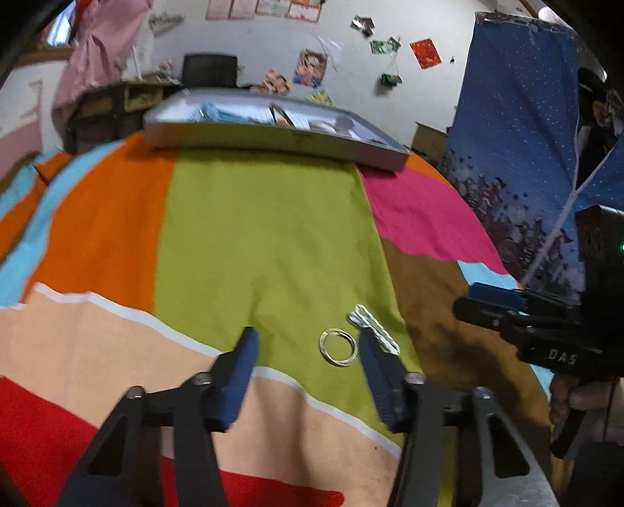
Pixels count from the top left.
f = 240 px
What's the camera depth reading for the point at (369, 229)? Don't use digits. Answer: two hundred forty millimetres
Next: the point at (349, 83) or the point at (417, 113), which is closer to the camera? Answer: the point at (349, 83)
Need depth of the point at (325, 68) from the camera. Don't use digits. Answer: one thousand four hundred eighty-four millimetres
